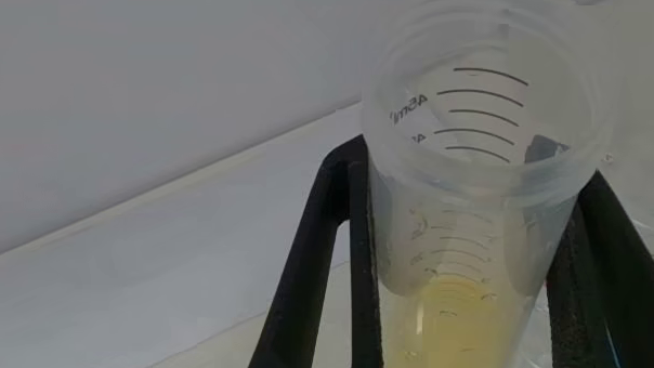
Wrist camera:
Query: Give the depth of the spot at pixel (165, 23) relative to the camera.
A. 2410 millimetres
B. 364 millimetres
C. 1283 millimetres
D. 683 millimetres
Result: B.
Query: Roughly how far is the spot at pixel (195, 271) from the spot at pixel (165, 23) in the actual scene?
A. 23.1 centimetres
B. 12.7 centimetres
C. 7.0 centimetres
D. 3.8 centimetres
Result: B.
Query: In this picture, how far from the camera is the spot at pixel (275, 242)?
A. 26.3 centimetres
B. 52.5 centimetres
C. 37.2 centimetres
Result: C.
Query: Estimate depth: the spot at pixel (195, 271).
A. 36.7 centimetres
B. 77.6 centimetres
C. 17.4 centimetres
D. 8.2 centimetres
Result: A.
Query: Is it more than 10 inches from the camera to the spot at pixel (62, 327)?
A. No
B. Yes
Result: B.
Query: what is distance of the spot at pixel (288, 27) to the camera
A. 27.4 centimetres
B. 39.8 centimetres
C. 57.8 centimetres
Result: B.
